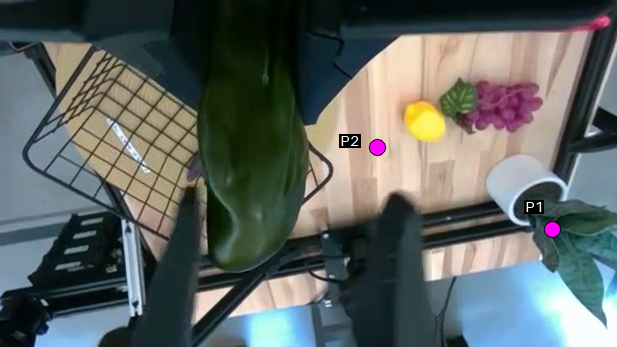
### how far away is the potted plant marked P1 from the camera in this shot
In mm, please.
Roughly 515 mm from the viewpoint.

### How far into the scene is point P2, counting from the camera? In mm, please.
584 mm from the camera.

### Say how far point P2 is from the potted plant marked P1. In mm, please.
Roughly 270 mm.

